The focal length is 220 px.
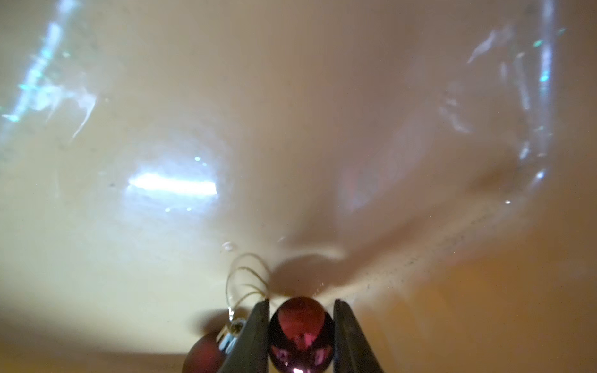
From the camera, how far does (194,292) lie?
0.295ft

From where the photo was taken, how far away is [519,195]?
0.266 ft

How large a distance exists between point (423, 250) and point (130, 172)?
11.1 centimetres

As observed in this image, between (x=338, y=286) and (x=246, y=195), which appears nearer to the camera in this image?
(x=246, y=195)

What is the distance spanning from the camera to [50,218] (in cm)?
6.5

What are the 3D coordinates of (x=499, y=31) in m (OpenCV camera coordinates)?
(0.049, -0.035, 0.054)

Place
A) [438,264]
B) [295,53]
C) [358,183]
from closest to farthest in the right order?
[295,53] → [358,183] → [438,264]

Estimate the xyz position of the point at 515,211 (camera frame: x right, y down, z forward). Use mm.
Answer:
(84, 9, 83)

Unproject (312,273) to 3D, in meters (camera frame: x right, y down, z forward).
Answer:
(0.006, 0.036, 0.093)

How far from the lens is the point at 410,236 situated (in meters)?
0.088

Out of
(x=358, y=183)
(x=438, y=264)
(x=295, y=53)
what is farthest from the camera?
(x=438, y=264)

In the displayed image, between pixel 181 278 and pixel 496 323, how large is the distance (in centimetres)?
12.1

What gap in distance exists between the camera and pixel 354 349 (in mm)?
65

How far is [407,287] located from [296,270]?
5.4 cm

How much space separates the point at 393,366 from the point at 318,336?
40 millimetres

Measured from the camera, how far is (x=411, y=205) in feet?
0.261

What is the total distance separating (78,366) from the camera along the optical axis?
103 mm

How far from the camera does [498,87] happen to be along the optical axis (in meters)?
0.061

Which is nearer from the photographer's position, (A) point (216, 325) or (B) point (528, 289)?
(B) point (528, 289)

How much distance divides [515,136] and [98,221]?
0.135m

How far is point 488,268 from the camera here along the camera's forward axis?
0.086 metres

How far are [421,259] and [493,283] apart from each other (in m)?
0.025

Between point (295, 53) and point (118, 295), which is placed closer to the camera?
point (295, 53)
